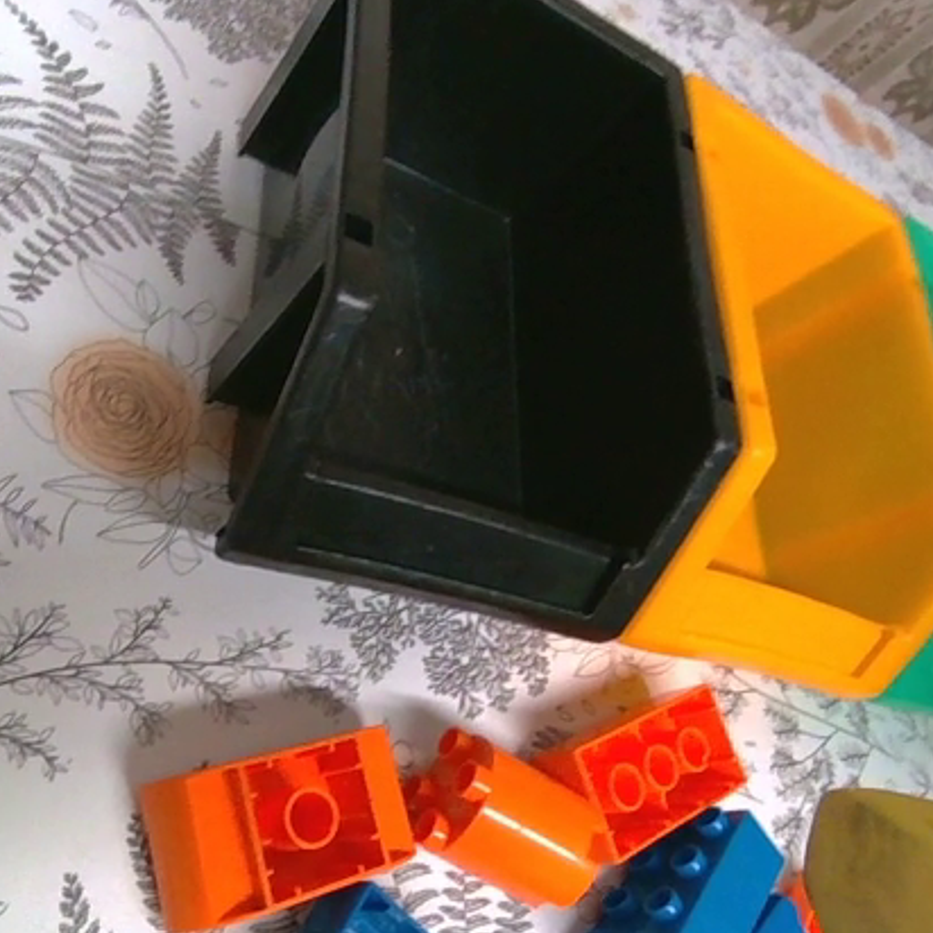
To be at the black bin at column 508, row 309, must the red-orange brick at column 277, row 829 go farther from the camera or closer to it?
Answer:
Farther
Toward the black bin at column 508, row 309: must the red-orange brick at column 277, row 829 shift left or right in the frame?
Answer:
Right
In screen terms, is the black bin at column 508, row 309 up or down from the red-orange brick at column 277, row 829?
Answer:
Up
